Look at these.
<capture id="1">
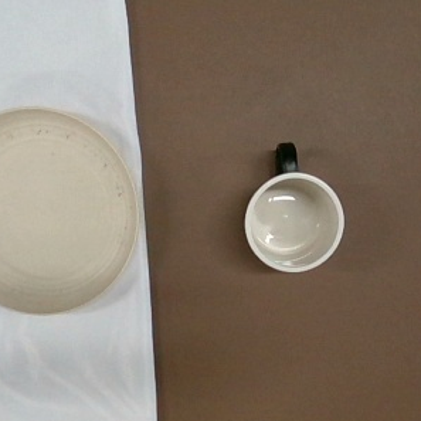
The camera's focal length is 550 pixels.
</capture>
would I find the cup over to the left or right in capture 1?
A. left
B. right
B.
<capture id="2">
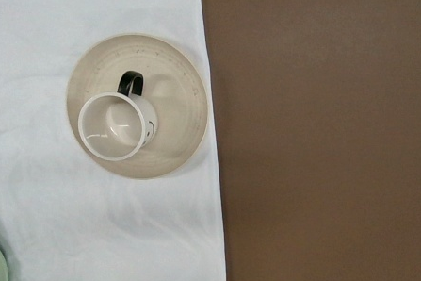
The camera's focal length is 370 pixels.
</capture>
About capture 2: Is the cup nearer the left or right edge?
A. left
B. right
A.
